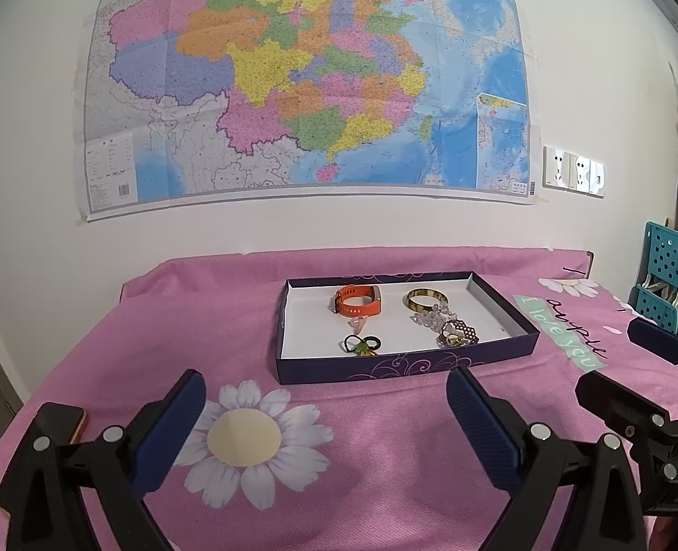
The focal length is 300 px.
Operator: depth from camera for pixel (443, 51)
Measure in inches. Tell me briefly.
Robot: The z-distance from the camera to pixel (443, 51) is 15.7 inches.
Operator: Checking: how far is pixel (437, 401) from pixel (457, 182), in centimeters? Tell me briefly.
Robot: The distance from pixel (437, 401) to pixel (457, 182) is 40.0 centimeters.
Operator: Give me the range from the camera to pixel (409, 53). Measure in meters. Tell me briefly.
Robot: Pixel (409, 53) lies at roughly 0.400 meters from the camera.
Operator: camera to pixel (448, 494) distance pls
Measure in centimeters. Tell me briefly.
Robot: The range from the camera to pixel (448, 494) is 15.7 centimeters.
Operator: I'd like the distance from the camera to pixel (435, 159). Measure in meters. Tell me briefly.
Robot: The distance between the lens and pixel (435, 159) is 0.478 meters.
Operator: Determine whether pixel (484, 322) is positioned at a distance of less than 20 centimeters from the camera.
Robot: No.
